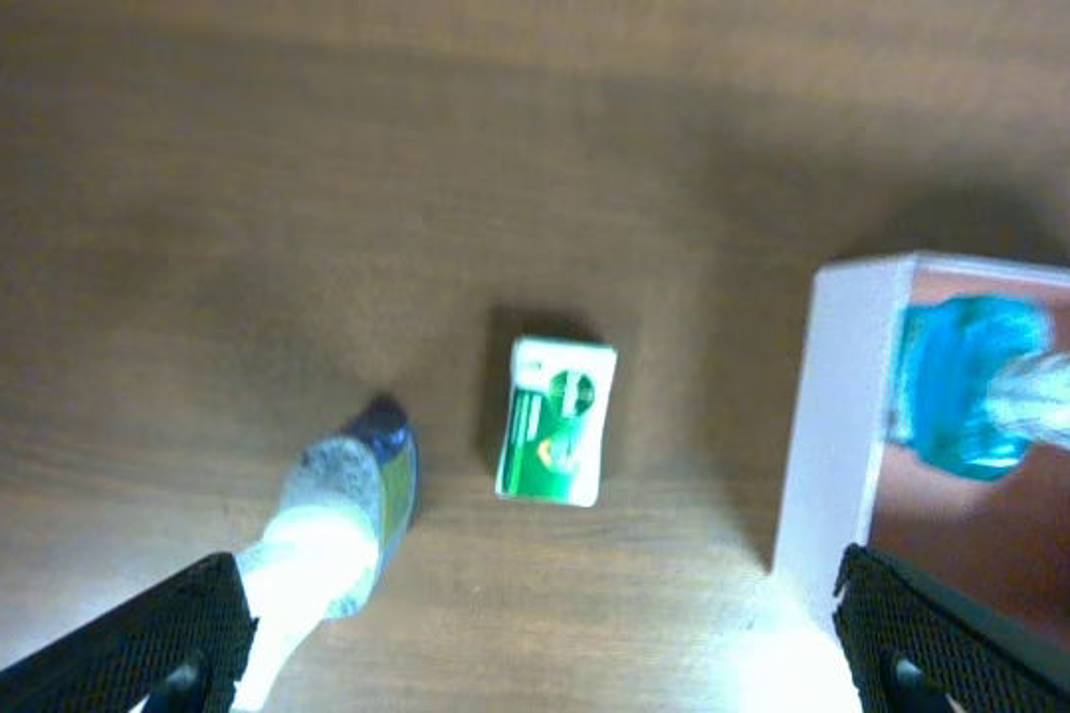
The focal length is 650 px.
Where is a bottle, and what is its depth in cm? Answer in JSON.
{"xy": [995, 395], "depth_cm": 24.3}
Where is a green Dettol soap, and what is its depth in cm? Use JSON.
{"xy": [563, 369], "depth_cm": 35.4}
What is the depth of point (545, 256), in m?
0.378
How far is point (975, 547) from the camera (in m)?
0.395
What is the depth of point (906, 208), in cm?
38.1
